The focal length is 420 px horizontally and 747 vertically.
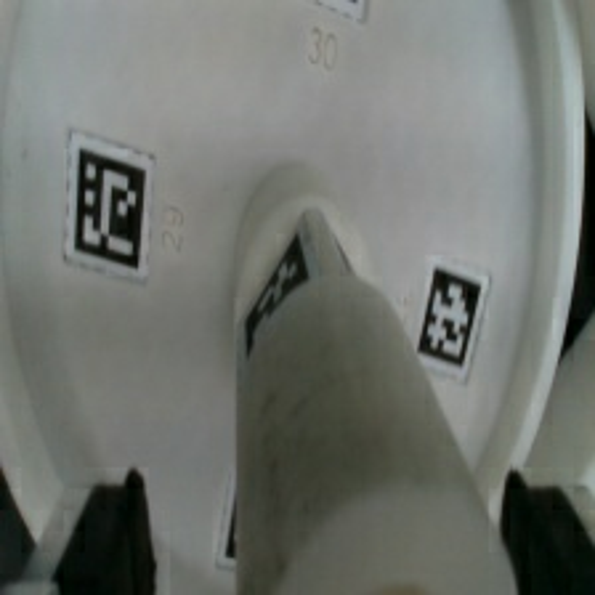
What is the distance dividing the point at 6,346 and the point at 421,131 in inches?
5.92

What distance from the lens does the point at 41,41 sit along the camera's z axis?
0.424ft

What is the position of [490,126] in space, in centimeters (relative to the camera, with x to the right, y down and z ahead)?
(7.0, -3.5, 15.6)

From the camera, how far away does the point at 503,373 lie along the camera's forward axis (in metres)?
0.179

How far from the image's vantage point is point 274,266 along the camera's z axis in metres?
0.117

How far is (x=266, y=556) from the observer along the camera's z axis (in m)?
0.060

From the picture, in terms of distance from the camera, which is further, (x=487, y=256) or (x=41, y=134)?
(x=487, y=256)

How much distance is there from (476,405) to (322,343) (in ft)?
0.418

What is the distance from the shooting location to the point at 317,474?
6.1 cm

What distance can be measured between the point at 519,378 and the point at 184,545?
14.4 centimetres

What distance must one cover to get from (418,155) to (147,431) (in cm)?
11.7

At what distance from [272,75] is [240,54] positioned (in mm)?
11

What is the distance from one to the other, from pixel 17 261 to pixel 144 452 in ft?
0.189

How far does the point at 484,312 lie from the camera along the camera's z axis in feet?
0.564

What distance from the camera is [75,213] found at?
141mm

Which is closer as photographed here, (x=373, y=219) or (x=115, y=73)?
(x=115, y=73)

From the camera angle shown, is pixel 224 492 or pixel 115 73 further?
pixel 224 492

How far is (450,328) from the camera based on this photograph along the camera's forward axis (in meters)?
0.171

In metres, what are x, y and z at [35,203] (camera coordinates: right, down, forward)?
(-0.087, -0.017, 0.138)

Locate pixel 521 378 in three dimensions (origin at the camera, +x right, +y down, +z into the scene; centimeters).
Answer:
(9.1, 2.0, 17.5)

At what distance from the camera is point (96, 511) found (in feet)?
0.252
